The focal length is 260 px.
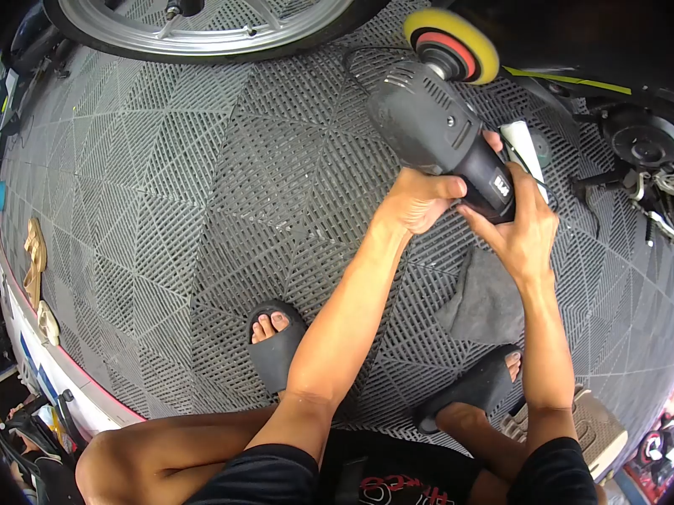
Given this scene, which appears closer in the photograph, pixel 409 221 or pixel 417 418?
pixel 409 221

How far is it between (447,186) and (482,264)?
29.1 centimetres

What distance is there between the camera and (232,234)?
46.8cm

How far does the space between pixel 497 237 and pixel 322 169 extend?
0.316 m

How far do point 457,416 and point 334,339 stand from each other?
362 millimetres

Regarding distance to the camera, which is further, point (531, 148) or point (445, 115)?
point (531, 148)

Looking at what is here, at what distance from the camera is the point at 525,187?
0.199 meters

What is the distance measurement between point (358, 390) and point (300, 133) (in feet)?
1.752

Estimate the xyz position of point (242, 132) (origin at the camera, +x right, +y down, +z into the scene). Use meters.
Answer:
(-0.183, -0.232, 0.441)

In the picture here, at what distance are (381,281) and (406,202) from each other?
0.303 ft

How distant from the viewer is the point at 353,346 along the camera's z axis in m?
0.288

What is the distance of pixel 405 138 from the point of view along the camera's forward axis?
0.180 meters

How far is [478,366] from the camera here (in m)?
0.458

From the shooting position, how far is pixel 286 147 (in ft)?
1.465

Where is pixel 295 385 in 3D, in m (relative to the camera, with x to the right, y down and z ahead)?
(-0.048, 0.151, 0.265)

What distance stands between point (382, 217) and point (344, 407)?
456 mm

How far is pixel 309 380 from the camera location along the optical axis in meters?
0.260

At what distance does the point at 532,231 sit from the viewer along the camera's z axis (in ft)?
0.666

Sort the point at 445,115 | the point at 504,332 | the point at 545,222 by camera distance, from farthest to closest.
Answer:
1. the point at 504,332
2. the point at 545,222
3. the point at 445,115

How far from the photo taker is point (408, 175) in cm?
24.6

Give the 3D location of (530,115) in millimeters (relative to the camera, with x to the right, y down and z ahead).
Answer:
(428, -307, 399)

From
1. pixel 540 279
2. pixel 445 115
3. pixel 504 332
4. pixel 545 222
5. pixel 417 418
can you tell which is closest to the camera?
pixel 445 115
